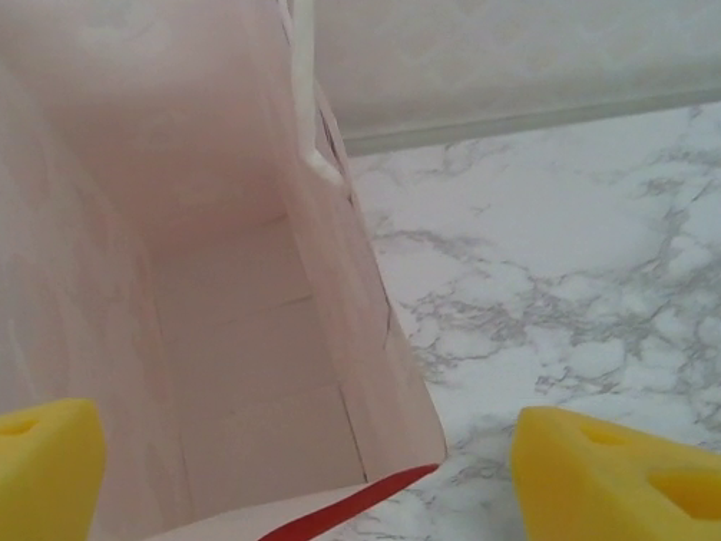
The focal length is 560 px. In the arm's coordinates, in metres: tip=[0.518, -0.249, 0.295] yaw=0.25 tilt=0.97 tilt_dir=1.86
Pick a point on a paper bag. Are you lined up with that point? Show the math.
Paper bag: at (125, 223)
Going straight down, the gripper lands at: (331, 505)
Gap right in the picture ~ -0.135 m
Gap up in the picture ~ 0.167 m
Picture right, in the arm's axes = (cos(yaw), sin(yaw)) = (cos(0.25), sin(0.25)) = (0.969, 0.247)
Picture up, in the arm's axes = (-sin(yaw), cos(yaw)) = (-0.247, 0.969)
Move = gap right * picture right + gap up * picture up = -0.135 * (0.969, 0.247) + 0.167 * (-0.247, 0.969) = (-0.172, 0.128) m
Goal = tip + move = (0.518, -0.249) + (-0.172, 0.128) = (0.346, -0.121) m
Length of the move = sqrt((-0.172)**2 + 0.128**2) = 0.214 m
Lined up (within 0.02 m)? 0.214 >= 0.02, so no
